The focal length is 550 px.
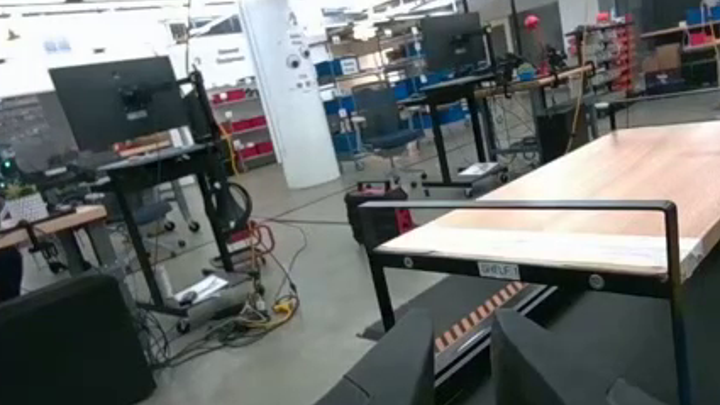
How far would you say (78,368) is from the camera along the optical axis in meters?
1.86

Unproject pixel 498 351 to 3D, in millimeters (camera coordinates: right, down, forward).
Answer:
(24, 26, 92)

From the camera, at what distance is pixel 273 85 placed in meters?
4.30

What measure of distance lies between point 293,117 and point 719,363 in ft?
13.65

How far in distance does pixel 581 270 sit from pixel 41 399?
1.98 meters

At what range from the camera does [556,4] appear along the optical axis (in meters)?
4.21

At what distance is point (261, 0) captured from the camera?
417.4 centimetres

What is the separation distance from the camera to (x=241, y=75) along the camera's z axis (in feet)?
14.64

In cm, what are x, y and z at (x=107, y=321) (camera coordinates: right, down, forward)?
(-85.4, 40.7, 193.1)

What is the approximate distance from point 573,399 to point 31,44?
4.40 meters

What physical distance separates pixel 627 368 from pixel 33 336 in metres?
1.90

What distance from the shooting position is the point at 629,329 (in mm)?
399

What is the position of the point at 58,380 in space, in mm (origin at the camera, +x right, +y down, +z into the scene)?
(-964, 574, 1820)

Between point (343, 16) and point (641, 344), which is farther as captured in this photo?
point (343, 16)

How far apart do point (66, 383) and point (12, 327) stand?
24.3 centimetres

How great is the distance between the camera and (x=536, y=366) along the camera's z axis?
0.244 feet

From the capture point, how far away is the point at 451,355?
393 mm

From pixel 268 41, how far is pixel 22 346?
9.768 feet

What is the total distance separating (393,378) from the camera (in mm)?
73
